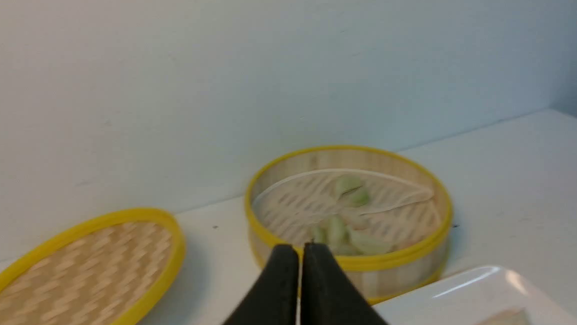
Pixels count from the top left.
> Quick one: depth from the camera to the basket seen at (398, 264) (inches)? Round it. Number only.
19
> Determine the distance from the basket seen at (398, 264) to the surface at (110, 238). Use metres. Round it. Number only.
0.35
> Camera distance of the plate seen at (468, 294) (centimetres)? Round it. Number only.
50
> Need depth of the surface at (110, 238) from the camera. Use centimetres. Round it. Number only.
57
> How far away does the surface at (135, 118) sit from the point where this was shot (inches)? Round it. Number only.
23
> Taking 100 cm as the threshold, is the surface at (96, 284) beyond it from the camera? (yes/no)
no
